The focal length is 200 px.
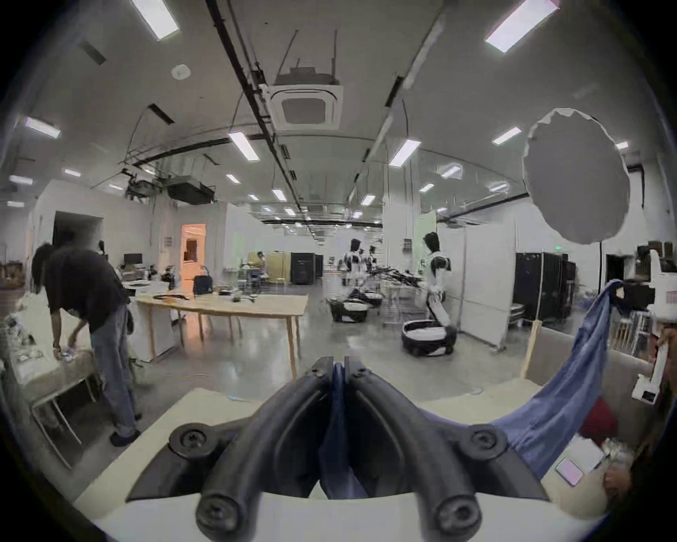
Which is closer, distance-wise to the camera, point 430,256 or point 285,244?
point 430,256

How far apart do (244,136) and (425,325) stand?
435.8 centimetres

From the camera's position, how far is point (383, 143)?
5.666m

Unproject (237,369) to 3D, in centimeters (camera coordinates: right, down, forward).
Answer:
(-109.1, 105.5, 182.6)

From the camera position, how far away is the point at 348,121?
466.3cm

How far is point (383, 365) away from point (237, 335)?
2172mm

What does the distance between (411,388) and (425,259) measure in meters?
1.545

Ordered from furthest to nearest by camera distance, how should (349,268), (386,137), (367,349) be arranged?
(386,137)
(349,268)
(367,349)

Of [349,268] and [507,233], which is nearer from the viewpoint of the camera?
[507,233]

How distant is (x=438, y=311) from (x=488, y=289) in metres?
0.981

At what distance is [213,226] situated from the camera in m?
5.898

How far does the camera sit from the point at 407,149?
3.391m

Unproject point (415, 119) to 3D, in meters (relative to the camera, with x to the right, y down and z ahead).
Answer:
(2.136, -4.213, 4.246)

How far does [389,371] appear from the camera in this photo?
6.412 ft

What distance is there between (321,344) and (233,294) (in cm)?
144.2

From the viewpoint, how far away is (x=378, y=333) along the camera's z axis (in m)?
3.154

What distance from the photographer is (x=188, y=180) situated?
438.4cm

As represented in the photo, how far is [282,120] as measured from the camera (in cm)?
241.3

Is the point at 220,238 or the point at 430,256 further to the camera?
the point at 220,238

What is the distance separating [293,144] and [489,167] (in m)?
7.566

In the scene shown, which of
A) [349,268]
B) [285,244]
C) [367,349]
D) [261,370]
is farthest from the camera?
[285,244]

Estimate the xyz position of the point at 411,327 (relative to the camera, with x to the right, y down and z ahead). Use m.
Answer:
(0.981, 0.762, 2.533)

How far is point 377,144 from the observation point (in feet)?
14.444
